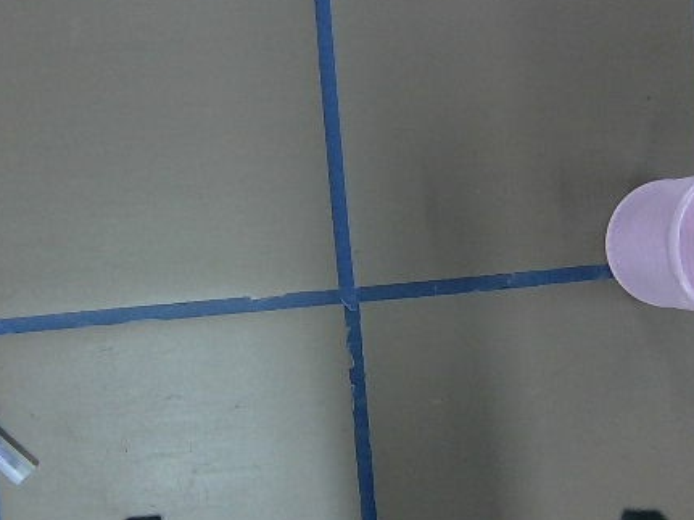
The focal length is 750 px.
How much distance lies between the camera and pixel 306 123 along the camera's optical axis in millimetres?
479

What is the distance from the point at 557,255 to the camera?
1.599 feet

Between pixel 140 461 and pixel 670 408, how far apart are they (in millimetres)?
346

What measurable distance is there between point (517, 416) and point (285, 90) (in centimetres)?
25.8

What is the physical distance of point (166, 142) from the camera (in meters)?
0.476

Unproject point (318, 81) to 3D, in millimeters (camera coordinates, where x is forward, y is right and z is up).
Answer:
(479, -19, 115)

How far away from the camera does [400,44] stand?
481 millimetres

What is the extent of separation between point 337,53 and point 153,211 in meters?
0.155

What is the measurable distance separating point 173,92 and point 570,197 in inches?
10.42

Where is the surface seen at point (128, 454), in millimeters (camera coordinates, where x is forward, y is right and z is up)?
(478, -141, -126)

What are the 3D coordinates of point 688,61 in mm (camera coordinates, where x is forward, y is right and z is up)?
(489, 221, 128)

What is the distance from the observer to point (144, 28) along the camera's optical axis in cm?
47.4

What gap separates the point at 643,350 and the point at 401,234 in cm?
17.5

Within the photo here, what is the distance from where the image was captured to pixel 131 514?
0.478 meters

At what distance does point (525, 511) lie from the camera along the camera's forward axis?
489mm

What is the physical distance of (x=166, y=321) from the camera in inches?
18.79

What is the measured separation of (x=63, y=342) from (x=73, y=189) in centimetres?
9.8

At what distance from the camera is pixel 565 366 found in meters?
0.489
